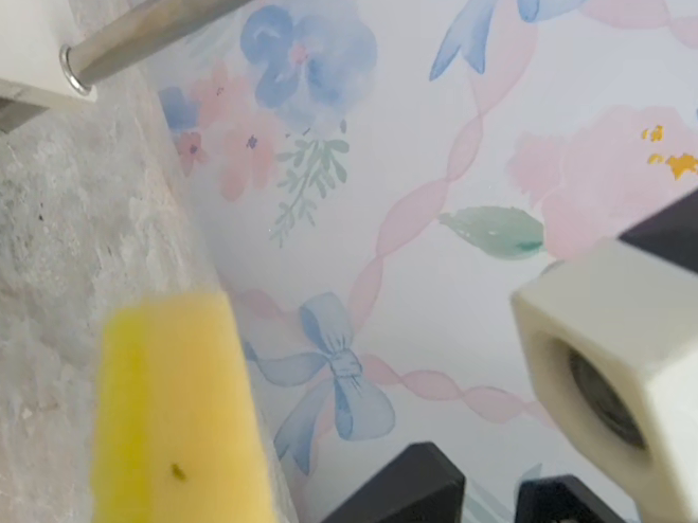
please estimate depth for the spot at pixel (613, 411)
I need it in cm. 12.9 centimetres.
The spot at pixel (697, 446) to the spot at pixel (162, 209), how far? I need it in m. 0.555 metres.
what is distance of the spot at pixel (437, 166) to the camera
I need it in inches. 28.7 inches.
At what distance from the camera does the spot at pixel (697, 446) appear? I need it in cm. 11.6 centimetres.
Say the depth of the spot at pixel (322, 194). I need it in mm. 753 millimetres.
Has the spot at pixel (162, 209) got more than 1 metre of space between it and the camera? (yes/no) No.
